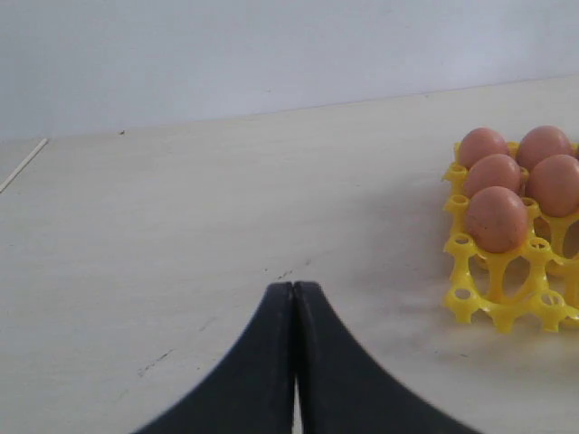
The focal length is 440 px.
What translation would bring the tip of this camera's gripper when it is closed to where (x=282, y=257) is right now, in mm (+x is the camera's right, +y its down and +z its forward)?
(-6, 21, 273)

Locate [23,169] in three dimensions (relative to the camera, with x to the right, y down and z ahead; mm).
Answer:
(-353, -37, 599)

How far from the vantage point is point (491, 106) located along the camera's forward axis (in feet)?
1.975

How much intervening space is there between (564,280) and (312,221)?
0.682 feet

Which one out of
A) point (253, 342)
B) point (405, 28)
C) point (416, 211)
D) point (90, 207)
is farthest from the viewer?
point (405, 28)

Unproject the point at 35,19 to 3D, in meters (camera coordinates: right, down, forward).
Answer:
(-0.329, -0.232, 0.588)

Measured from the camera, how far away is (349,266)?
0.372 metres

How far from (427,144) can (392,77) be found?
15.9 cm

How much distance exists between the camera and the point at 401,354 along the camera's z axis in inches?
11.70

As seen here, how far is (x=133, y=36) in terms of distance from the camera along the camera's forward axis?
605 mm

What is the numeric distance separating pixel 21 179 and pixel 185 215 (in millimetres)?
261

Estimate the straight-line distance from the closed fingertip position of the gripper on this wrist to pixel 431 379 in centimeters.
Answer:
20.0

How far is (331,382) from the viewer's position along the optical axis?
0.071m

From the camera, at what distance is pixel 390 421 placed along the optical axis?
0.197ft

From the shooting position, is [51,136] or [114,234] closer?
[114,234]

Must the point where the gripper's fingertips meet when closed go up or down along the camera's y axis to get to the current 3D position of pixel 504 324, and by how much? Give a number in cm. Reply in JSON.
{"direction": "down", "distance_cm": 5.2}

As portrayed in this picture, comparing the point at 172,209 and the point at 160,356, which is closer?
the point at 160,356

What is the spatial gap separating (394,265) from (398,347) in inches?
3.16

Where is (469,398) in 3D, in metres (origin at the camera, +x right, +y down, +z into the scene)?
(0.108, 0.120, 0.268)

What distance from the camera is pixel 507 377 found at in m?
0.276

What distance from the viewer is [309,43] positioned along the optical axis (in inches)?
24.40

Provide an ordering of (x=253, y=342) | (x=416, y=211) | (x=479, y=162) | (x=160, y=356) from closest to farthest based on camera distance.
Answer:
(x=253, y=342) → (x=160, y=356) → (x=479, y=162) → (x=416, y=211)

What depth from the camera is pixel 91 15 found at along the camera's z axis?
1.928 ft

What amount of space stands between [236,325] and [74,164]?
385 millimetres

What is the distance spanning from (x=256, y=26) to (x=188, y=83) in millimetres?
127

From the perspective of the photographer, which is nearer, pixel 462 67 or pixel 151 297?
pixel 151 297

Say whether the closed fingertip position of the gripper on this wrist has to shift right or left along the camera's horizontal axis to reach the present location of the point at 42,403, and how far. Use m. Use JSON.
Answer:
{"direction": "left", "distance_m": 0.163}
